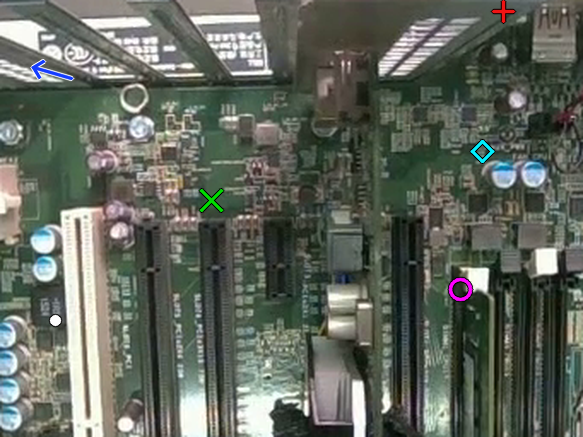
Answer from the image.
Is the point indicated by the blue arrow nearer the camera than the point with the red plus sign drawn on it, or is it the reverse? Going with the point with the red plus sign drawn on it.
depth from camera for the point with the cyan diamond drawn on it It's roughly 21.6 cm from the lens.
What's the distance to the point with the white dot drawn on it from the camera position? 21.9 cm, roughly.
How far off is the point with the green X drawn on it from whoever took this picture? I'd say 21.8 cm.
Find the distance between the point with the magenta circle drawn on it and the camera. Somewhere near 21.5 cm.
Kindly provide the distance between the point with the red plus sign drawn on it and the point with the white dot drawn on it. About 16.8 cm apart.
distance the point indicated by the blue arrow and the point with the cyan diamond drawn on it Roughly 13.6 cm in a straight line.
